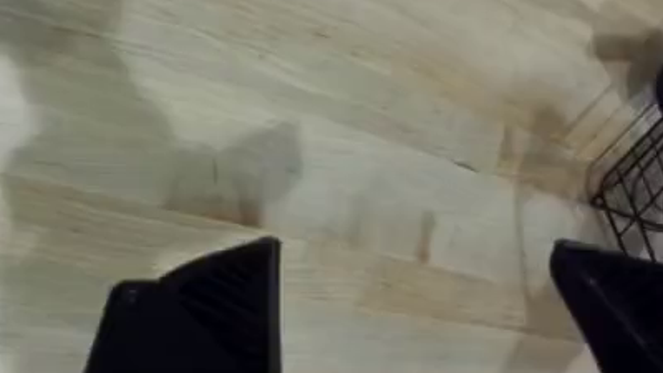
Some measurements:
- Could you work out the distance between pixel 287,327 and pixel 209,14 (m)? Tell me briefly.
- About 0.237 meters, straight-line.
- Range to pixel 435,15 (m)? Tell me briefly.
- About 0.495 meters from the camera.
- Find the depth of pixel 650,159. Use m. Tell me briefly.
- It's about 0.657 meters away.
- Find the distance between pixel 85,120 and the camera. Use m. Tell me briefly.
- I'd estimate 0.367 meters.
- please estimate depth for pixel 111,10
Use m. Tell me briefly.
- Its depth is about 0.367 meters.
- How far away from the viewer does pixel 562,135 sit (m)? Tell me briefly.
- I'd say 0.589 meters.
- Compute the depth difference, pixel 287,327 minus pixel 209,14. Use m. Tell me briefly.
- Around 0.064 meters, I think.
